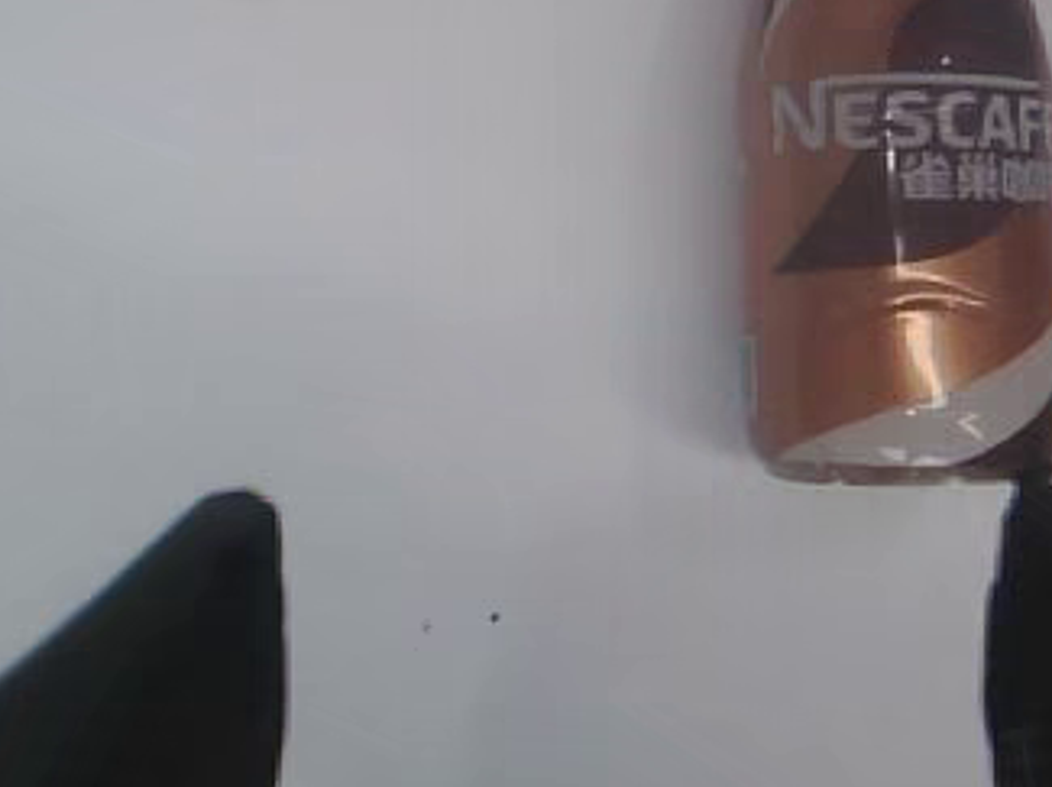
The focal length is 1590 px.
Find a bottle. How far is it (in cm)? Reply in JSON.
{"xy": [901, 89], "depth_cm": 26.8}
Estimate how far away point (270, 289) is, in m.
0.302
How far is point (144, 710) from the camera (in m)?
0.089
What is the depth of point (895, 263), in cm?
26.5
